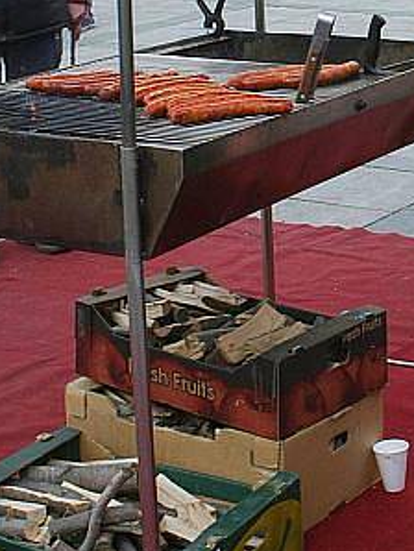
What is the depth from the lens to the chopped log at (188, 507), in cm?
372.1
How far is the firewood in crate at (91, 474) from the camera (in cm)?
397.4
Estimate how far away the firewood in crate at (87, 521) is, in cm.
373.4
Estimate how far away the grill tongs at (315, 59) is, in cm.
403.5
